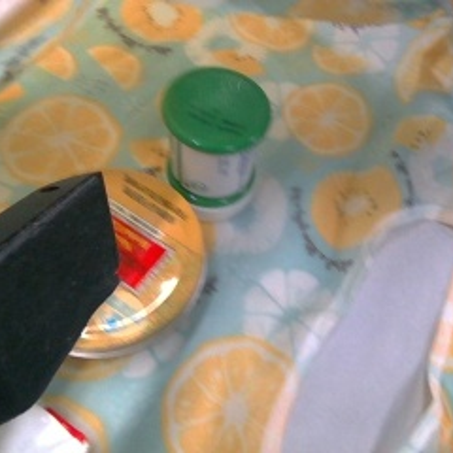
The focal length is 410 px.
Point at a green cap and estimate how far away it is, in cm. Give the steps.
Position in the image: (214, 142)
Edges: (163, 111), (268, 111)
Span in the image = 268 - 163 = 105 px
Physical span ~ 3.9 cm
Depth = focal length * physical span / span in the image = 410 * 3.9 / 105 = 15.2 cm
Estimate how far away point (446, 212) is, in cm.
21.2
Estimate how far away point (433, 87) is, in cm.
21.9
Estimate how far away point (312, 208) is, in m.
0.202
